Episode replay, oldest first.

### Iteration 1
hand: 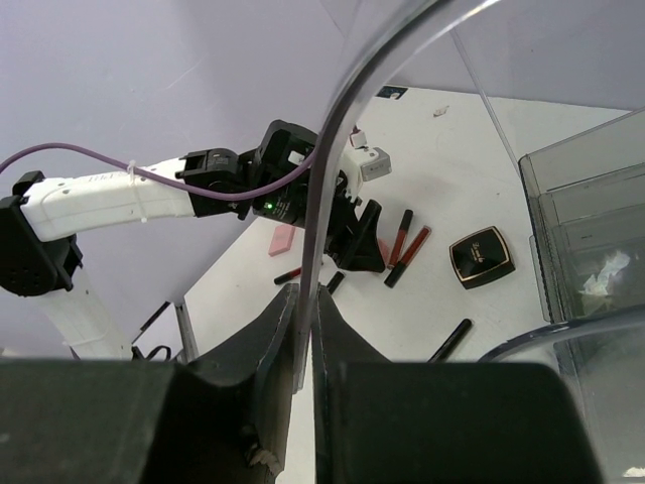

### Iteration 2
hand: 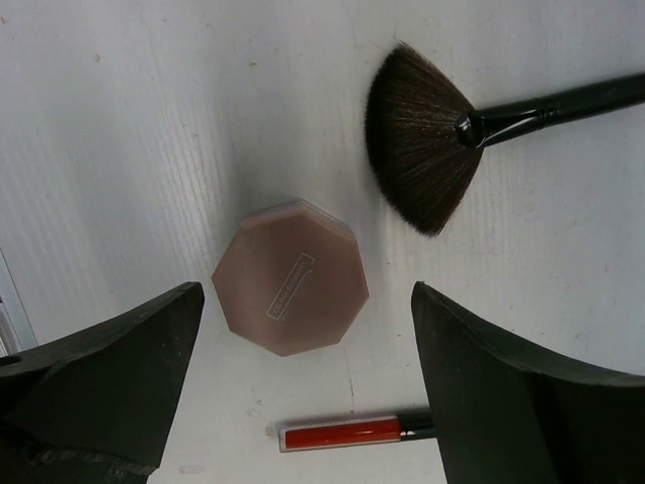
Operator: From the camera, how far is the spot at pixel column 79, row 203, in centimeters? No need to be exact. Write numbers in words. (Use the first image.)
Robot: Forty-four centimetres
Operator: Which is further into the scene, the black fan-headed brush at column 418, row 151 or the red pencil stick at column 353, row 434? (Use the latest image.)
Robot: The red pencil stick
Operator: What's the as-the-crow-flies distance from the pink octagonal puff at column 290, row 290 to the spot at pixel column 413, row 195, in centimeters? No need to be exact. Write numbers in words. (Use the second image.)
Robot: Seven centimetres
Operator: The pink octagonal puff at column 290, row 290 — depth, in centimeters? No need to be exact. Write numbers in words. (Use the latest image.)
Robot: Seventeen centimetres
